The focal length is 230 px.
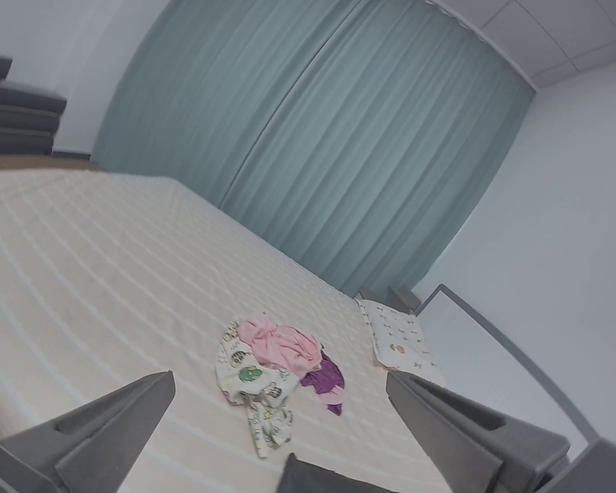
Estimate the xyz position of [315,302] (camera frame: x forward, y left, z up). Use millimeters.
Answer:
(1116, -38, -274)

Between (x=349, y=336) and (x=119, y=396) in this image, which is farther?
(x=349, y=336)

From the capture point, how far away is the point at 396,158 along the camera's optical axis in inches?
65.42

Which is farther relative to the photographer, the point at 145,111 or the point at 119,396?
the point at 145,111

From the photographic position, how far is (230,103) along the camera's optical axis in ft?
5.276

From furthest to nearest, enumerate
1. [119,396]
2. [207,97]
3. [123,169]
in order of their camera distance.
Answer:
1. [123,169]
2. [207,97]
3. [119,396]

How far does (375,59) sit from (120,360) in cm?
220.7

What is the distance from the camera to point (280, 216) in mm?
1787

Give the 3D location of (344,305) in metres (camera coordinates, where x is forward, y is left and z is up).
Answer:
(1.347, -0.221, -0.345)

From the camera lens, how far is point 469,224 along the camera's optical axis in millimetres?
1655

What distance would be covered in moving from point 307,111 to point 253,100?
42.5cm

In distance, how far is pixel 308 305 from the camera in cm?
103.9

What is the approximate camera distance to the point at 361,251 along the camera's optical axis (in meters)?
1.824

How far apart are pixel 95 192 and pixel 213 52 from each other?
64.34 inches

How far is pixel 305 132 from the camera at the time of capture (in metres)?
1.646

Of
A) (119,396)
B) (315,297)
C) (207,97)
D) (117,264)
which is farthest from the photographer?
(207,97)

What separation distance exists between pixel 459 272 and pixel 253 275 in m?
1.362

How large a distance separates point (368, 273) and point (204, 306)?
149.5 centimetres

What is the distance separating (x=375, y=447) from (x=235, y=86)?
2242mm

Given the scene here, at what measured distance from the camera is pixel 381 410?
65.4 centimetres

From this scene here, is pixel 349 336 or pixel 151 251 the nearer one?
pixel 151 251

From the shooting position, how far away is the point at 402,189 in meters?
1.710

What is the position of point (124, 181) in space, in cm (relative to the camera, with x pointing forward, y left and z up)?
(93.0, 90.3, 34.7)
